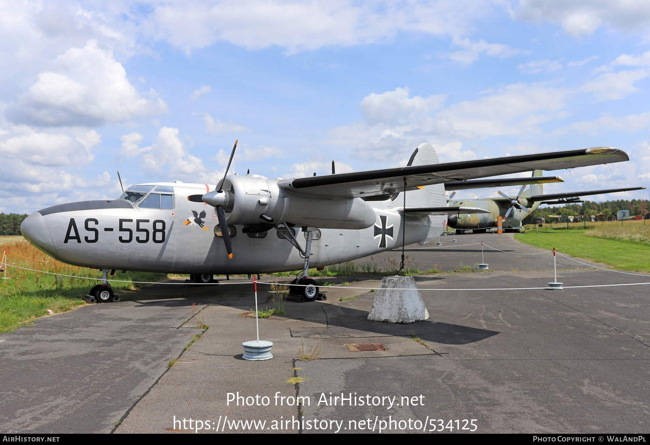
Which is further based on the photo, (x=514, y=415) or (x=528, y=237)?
(x=528, y=237)

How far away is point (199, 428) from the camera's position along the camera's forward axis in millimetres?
3869

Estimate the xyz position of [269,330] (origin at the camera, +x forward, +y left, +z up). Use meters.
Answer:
(8.23, 1.15, -2.22)

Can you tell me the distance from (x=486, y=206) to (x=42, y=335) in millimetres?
44770

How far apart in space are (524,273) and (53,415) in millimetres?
17929

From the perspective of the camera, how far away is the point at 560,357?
20.7 ft

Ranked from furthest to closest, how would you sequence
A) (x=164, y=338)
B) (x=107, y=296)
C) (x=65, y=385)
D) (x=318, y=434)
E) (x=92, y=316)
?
(x=107, y=296), (x=92, y=316), (x=164, y=338), (x=65, y=385), (x=318, y=434)

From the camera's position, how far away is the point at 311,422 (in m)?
4.00

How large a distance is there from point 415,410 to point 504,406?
994 mm

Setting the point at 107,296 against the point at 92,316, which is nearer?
the point at 92,316

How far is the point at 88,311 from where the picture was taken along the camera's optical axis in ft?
32.7

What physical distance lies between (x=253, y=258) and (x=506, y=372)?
28.9ft

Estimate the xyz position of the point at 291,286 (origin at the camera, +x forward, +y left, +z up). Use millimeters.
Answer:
(12805, 1080, -2069)

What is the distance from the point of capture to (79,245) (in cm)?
1055

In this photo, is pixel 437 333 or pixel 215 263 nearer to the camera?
pixel 437 333

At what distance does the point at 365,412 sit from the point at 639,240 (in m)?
37.7

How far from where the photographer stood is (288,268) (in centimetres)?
1388

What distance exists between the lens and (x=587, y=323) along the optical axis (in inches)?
335

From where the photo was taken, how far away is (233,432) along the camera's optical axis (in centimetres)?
379

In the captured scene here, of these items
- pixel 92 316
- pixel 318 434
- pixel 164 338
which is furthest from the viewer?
pixel 92 316

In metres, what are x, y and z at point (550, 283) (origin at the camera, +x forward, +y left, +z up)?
(12.77, -7.24, -1.97)

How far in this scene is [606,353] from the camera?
6461 millimetres

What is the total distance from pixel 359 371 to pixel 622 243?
36.5 meters
